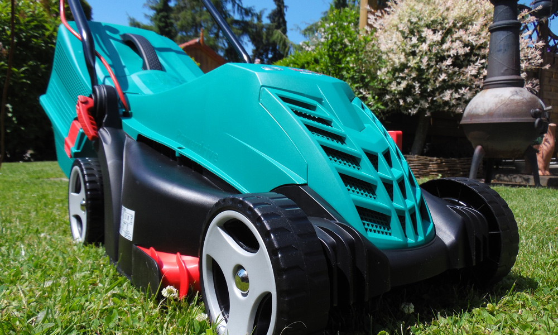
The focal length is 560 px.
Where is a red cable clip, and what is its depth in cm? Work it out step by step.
Position in the image: (86, 117)
Endpoints: (81, 95), (92, 140)
Size in the image = √((92 - 81)² + (140 - 95)²) = 46 px
True size ≈ 9.1 cm
Depth = focal length × true size / size in the image = 560 × 9.1 / 46 = 110.8 cm
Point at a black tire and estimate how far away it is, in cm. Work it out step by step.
Position in the image: (494, 222)
Endpoints: (458, 177), (509, 272)
Size in the image = √((509 - 458)² + (272 - 177)²) = 108 px
True size ≈ 16.7 cm
Depth = focal length × true size / size in the image = 560 × 16.7 / 108 = 86.6 cm
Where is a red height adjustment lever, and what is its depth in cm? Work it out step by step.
Position in the image: (177, 270)
Endpoints: (138, 245), (199, 287)
Size in the image = √((199 - 138)² + (287 - 245)²) = 74 px
True size ≈ 10.8 cm
Depth = focal length × true size / size in the image = 560 × 10.8 / 74 = 81.7 cm
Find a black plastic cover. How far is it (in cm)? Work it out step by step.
Position in the image: (163, 203)
Endpoints: (154, 149), (169, 251)
Size in the image = √((169 - 154)² + (251 - 149)²) = 103 px
True size ≈ 16.1 cm
Depth = focal length × true size / size in the image = 560 × 16.1 / 103 = 87.5 cm
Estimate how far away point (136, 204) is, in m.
0.895
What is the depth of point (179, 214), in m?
0.834
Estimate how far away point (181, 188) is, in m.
0.844
